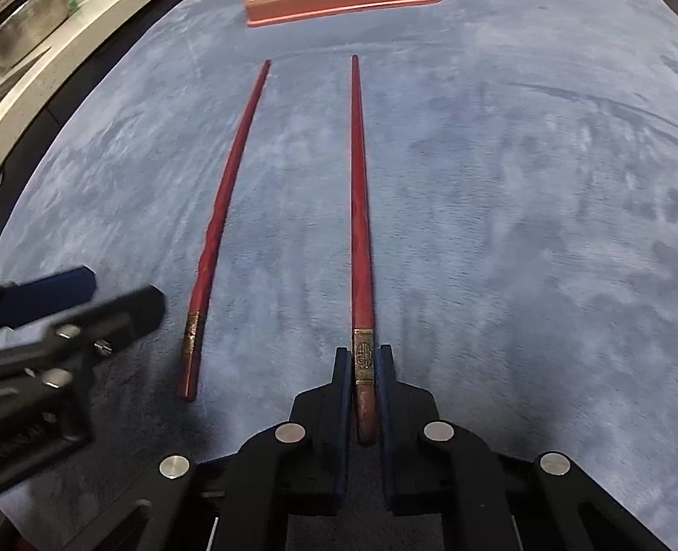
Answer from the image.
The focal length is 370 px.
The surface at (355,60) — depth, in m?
about 0.230 m
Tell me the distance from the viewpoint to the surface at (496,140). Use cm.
about 17.4 cm
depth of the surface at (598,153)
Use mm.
about 157 mm
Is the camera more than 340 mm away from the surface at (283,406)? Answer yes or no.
no
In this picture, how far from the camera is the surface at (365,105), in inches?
about 8.1 in
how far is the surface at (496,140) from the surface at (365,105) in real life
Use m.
about 0.079 m
